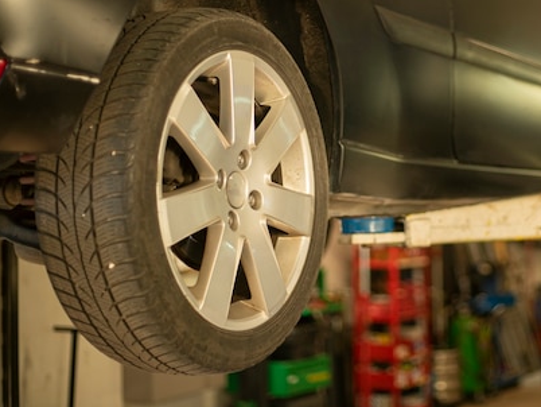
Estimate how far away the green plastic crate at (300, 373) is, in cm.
650.8
